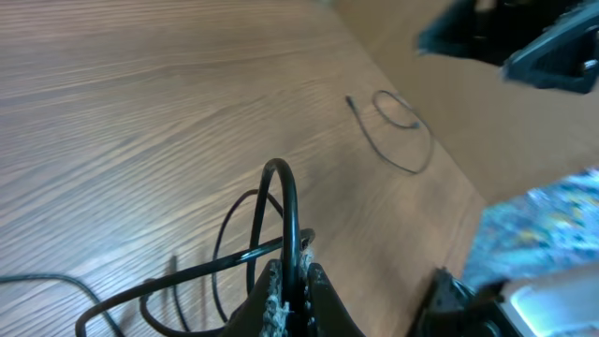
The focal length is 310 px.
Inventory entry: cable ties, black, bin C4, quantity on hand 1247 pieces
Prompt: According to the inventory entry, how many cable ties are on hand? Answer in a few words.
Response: 1247 pieces

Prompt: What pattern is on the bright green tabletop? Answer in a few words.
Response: The tabletop is brown, with wood grain.

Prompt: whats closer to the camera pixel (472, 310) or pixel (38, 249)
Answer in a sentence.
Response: Comparing how far pixel (472, 310) and pixel (38, 249) are from the camera, the nearer is pixel (38, 249).

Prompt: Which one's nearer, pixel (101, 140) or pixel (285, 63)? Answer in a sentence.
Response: Of pixel (101, 140) and pixel (285, 63), the shallower in depth is pixel (101, 140).

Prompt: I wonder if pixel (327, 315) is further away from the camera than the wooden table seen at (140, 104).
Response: nope

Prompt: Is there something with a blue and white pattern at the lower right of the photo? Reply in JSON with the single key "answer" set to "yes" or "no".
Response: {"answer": "yes"}

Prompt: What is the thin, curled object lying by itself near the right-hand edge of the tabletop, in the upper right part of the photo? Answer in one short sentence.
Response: It looks like a piece of dark cable or cord.

